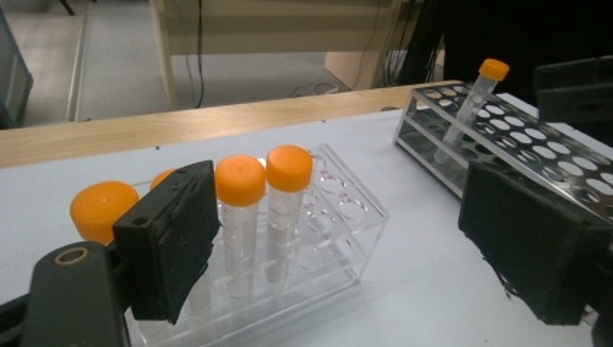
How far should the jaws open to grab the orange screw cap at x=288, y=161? About 0.8 inches
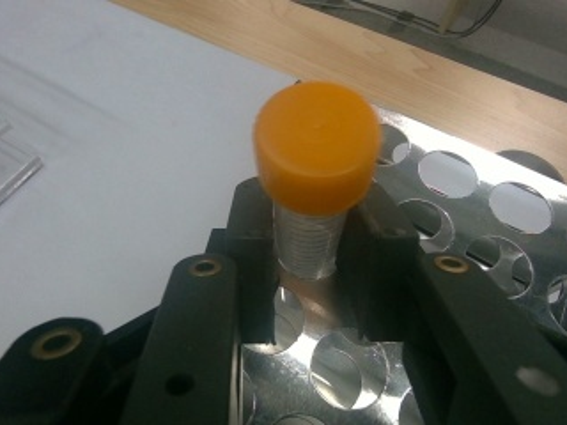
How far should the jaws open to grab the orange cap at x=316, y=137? About 0.7 inches
